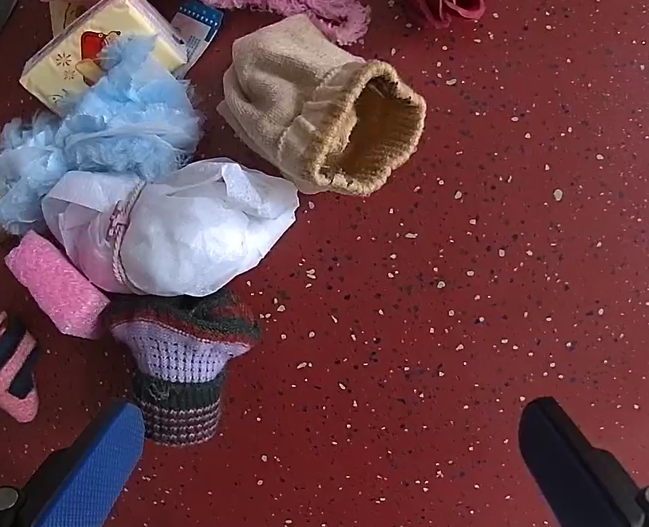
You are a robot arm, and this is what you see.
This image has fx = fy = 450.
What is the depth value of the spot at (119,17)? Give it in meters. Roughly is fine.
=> Around 0.17 meters.
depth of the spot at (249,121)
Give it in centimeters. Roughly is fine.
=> I'd estimate 17 centimeters.
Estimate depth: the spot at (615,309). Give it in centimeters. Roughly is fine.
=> The camera is 19 centimeters from the spot at (615,309).
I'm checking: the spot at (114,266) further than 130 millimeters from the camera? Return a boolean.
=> True
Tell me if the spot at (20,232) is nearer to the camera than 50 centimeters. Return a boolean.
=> True
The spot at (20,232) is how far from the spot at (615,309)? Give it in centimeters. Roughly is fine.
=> Around 33 centimeters, point to point.
